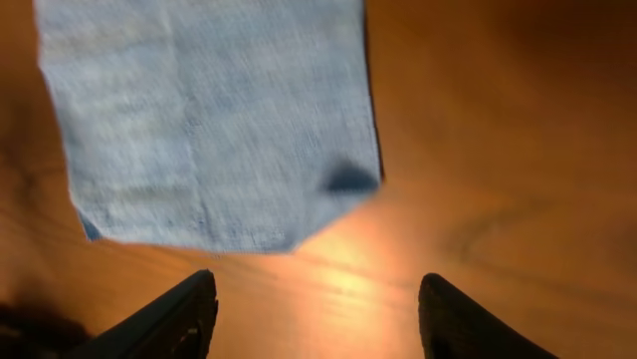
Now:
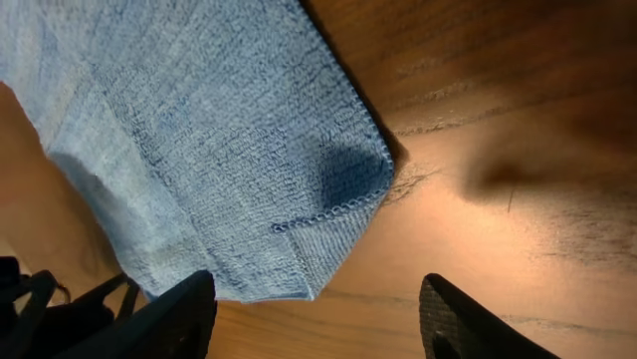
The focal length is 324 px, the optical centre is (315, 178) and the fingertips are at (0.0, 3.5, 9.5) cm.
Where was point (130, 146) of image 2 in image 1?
[175, 104]
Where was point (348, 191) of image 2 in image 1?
[345, 189]
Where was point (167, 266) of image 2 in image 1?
[143, 207]
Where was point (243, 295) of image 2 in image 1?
[213, 246]
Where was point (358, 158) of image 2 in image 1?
[362, 175]
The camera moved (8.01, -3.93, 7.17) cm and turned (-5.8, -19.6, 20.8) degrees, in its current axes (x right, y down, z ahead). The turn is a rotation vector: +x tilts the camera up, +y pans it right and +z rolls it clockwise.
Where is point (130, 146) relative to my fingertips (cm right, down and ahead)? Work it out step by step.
Match in image 1: (175, 104)
Lens distortion: small
Without the rotation = (175, 104) rotated by (5.8, 19.6, -20.8) degrees = (269, 110)
Shift in x = 269 - 130 = 139 px
Pixels from centre = 269 - 315 = -46 px
Depth = (focal length * move right - pixels from centre * move ahead) / shift = (324 * 8.01 - (-46) * 7.17) / 139 = (2595.24 - (-329.82)) / 139 = 2925.06 / 139 = 21.0 cm
Right of the camera = (x - centre x) * depth / focal length = (130 - 315) * 21.0 / 324 = -12.0 cm
Down from the camera = (y - centre y) * depth / focal length = (146 - 178) * 21.0 / 324 = -2.1 cm
Offset = (right, down, depth) - fingertips = (-12.0, -2.1, 21.0) - (0.0, 3.5, 9.5) = (-12.0, -5.6, 11.5) cm
Between the fingers? no
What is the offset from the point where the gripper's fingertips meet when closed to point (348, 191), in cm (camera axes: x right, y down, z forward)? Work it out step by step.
Match in image 1: (345, 189)
Lens distortion: small
Without the rotation = (345, 189) rotated by (5.8, 19.6, -20.8) degrees = (459, 122)
Shift in x = 459 - 348 = 111 px
Pixels from centre = 459 - 315 = 144 px
Depth = (focal length * move right - pixels from centre * move ahead) / shift = (324 * 8.01 - 144 * 7.17) / 111 = (2595.24 - 1032.48) / 111 = 1562.76 / 111 = 14.1 cm
Right of the camera = (x - centre x) * depth / focal length = (348 - 315) * 14.1 / 324 = 1.4 cm
Down from the camera = (y - centre y) * depth / focal length = (191 - 178) * 14.1 / 324 = 0.6 cm
Offset = (right, down, depth) - fingertips = (1.4, 0.6, 14.1) - (0.0, 3.5, 9.5) = (1.4, -2.9, 4.6) cm
Between the fingers? no
